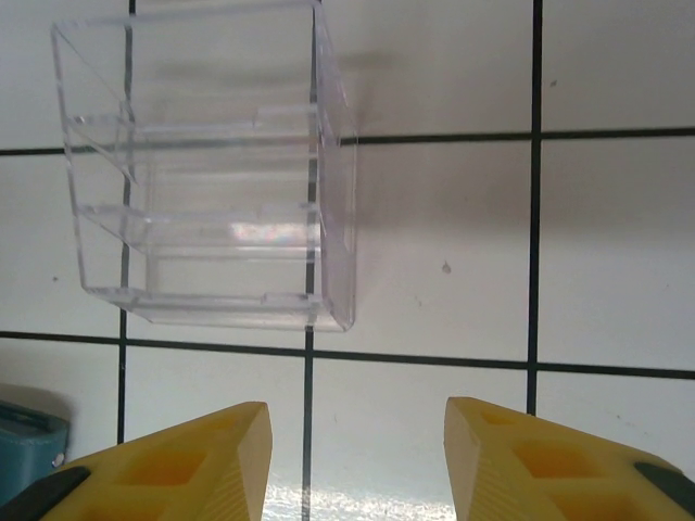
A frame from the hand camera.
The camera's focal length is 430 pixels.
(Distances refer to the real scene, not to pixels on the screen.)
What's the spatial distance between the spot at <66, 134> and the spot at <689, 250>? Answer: A string stretched from the spot at <66, 134> to the spot at <689, 250> would measure 30.4 cm.
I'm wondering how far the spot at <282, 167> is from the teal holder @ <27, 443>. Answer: The 3D distance between the teal holder @ <27, 443> and the spot at <282, 167> comes to 18.1 cm.
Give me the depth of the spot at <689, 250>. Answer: The depth of the spot at <689, 250> is 17.5 cm.
